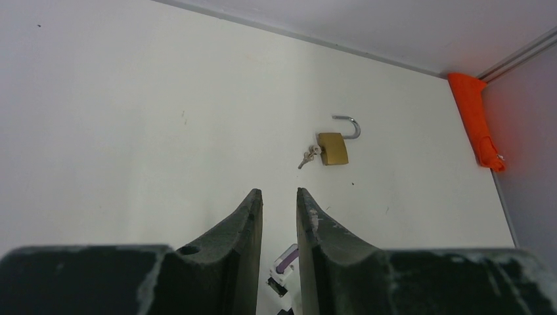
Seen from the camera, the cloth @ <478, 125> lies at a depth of 0.772 meters.
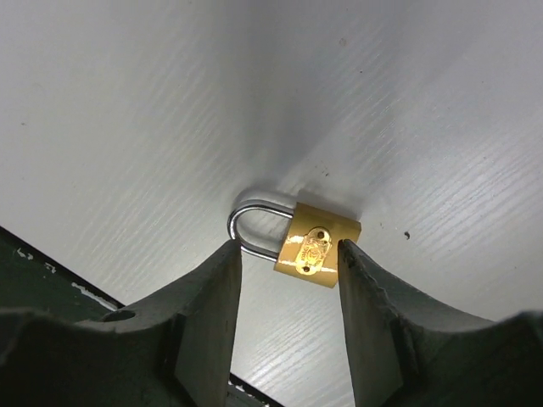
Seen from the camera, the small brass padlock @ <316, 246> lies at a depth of 0.168 meters.
